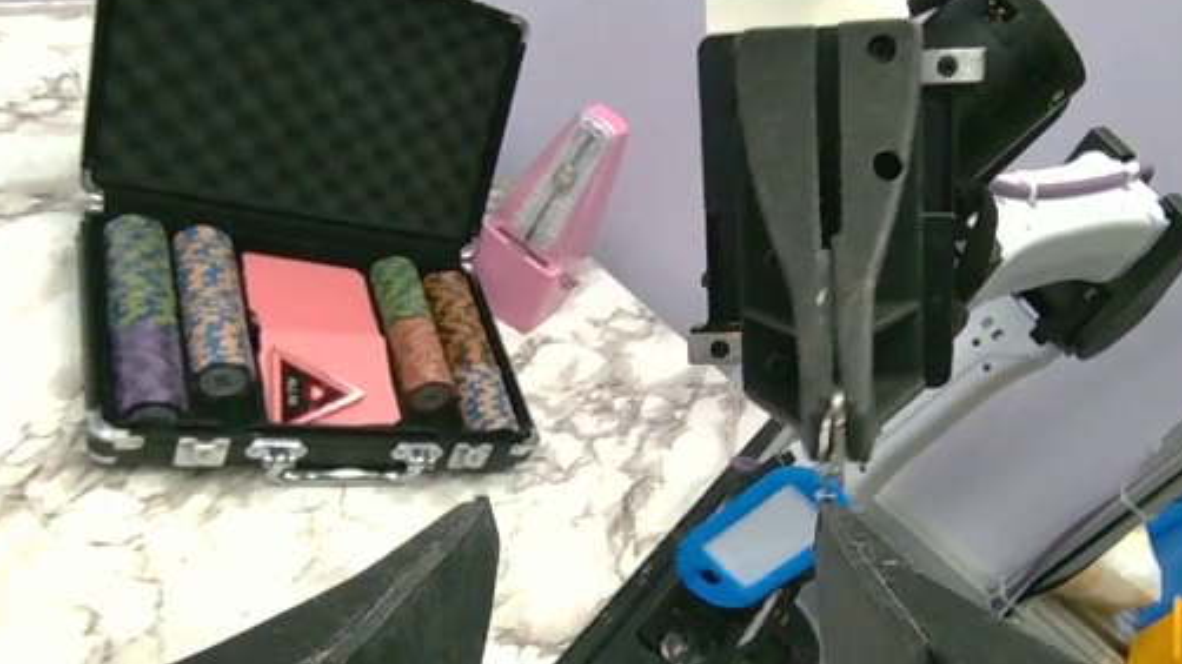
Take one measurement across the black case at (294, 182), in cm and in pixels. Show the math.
True size ~ 30.4 cm
Edge pixels: (85, 182), (490, 182)
Size in pixels = 490 - 85 = 405 px
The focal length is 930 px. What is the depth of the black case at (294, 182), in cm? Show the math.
Depth = focal length * true size / size in pixels = 930 * 30.4 / 405 = 69.8 cm
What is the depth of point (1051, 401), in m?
0.892
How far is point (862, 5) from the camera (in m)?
0.261
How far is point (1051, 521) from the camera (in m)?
0.940
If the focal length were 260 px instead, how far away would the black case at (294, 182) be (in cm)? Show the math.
Depth = focal length * true size / size in pixels = 260 * 30.4 / 405 = 19.5 cm
